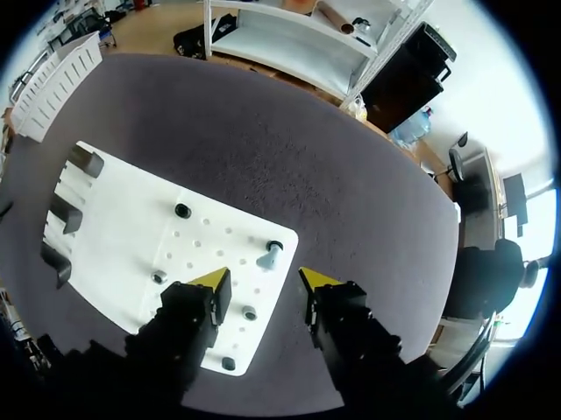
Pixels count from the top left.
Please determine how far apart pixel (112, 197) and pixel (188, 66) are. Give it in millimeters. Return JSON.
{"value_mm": 199}
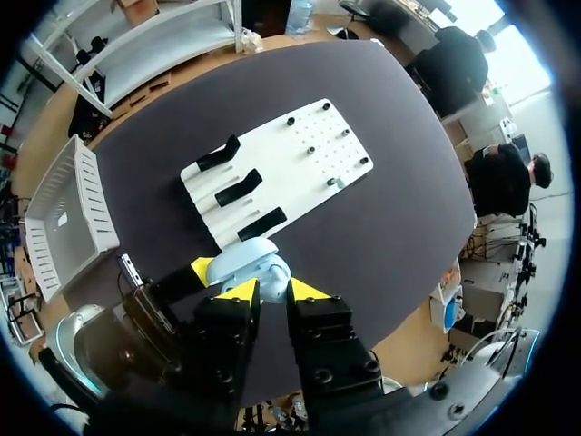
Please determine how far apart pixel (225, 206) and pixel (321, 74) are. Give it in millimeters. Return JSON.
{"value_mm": 332}
